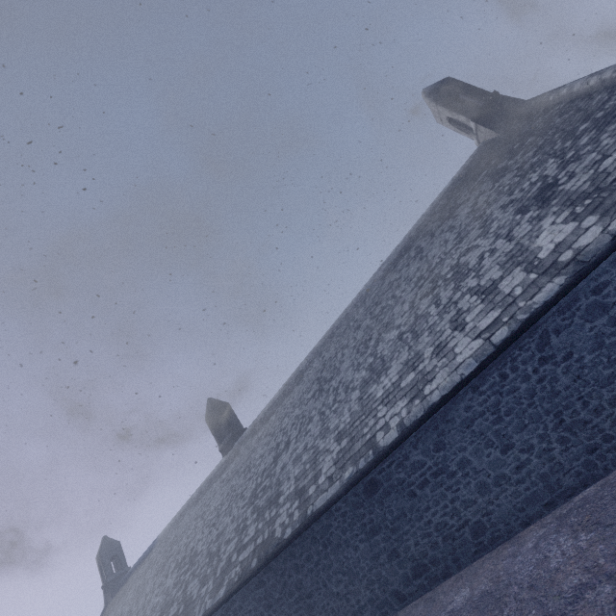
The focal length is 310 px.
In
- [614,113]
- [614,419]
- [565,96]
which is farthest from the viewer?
[565,96]

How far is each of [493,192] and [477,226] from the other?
149cm

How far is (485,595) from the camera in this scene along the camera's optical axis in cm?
561

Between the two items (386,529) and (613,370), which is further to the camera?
(386,529)

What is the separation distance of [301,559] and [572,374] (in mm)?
8933

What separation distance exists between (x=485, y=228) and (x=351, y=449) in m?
7.94

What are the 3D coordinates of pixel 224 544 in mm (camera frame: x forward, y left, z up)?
(13133, 3550, -10075)

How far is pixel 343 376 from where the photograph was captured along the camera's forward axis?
12.3 metres

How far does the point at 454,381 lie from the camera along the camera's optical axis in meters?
7.27

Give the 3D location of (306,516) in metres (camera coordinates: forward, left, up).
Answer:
(9.25, 0.04, -6.26)

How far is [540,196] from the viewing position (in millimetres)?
8305

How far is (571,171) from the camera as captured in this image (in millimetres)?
7855

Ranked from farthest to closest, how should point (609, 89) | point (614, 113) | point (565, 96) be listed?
point (565, 96), point (609, 89), point (614, 113)

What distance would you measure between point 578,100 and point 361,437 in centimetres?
1195

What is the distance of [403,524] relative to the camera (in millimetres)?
7801

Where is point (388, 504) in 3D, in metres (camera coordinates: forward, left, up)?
(8.05, -2.10, -5.14)

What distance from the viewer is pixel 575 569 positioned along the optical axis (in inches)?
178

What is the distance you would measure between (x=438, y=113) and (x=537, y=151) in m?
6.46

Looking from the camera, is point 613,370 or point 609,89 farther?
point 609,89

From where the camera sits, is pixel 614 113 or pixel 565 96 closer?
pixel 614 113

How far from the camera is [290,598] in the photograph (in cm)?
946

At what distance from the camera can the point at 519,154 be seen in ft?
33.8

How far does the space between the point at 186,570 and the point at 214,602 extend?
213 inches
